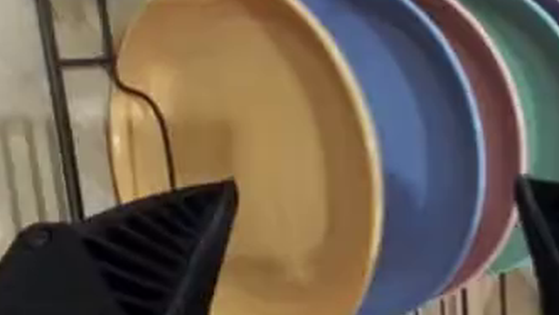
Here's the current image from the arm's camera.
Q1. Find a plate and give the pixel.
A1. (251, 154)

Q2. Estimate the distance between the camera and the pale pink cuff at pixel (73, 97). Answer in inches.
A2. Pale pink cuff not found.

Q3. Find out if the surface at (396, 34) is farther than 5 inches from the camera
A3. Yes.

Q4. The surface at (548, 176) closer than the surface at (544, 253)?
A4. No.

